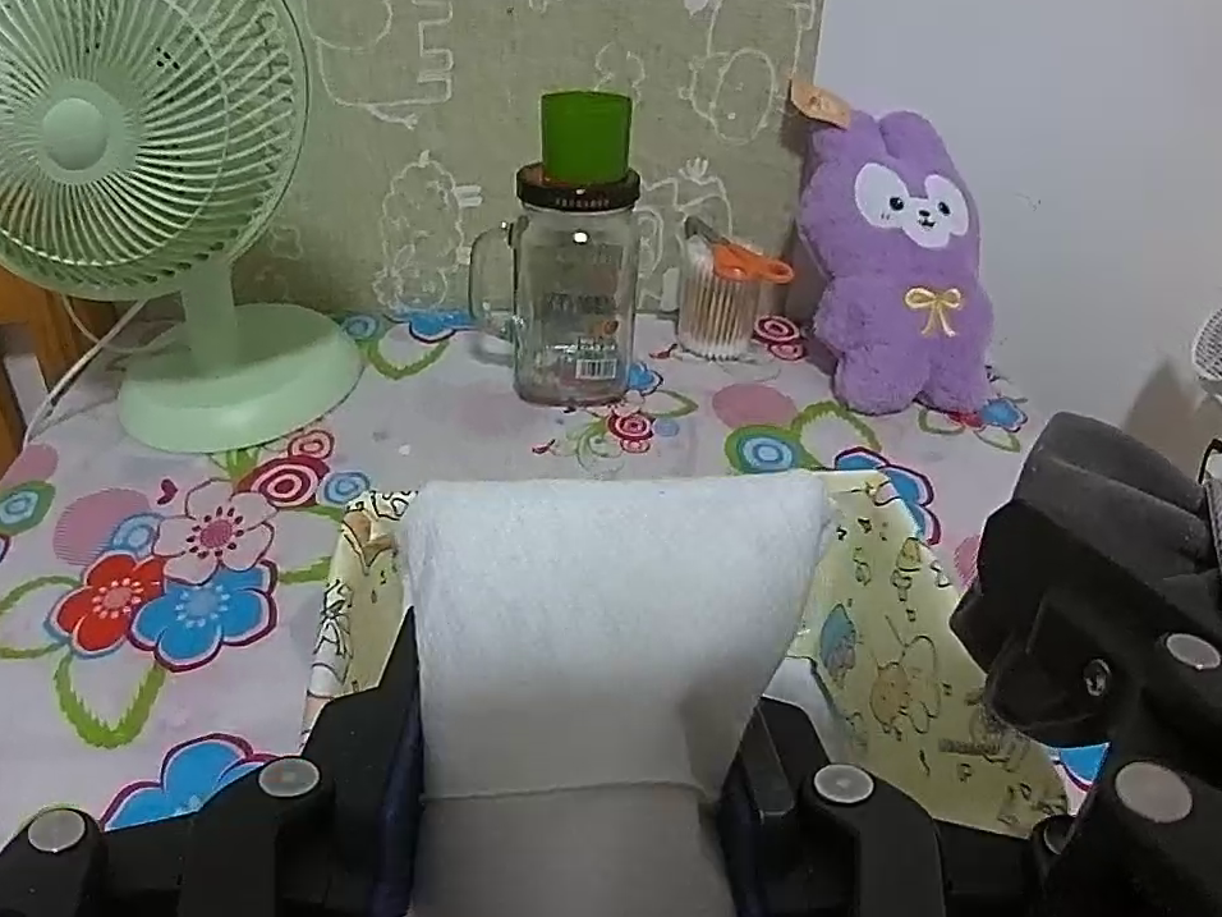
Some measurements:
Which side of the green fan, left or right as the camera sees it, would you poke so that it slides closer to the green lid? Left
If the photo is rotated 180 degrees, on which side of the green lid does the green fan appear, right or left? Right
